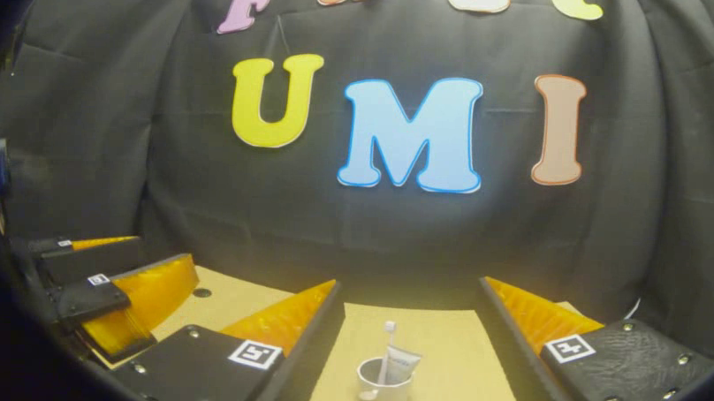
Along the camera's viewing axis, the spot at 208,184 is 0.89 meters out.
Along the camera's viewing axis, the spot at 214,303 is 0.64 meters out.
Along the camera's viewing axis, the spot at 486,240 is 0.66 meters out.
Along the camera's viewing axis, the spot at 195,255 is 0.94 meters out.
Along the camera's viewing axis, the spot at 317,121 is 0.77 meters out.
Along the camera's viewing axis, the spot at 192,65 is 0.88 meters out.
